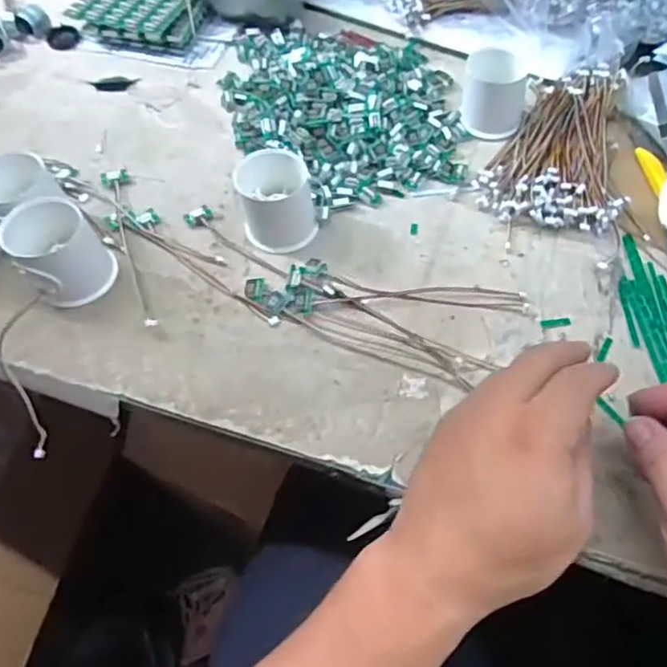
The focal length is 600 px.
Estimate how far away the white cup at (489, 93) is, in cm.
50.5
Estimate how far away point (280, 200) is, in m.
0.413
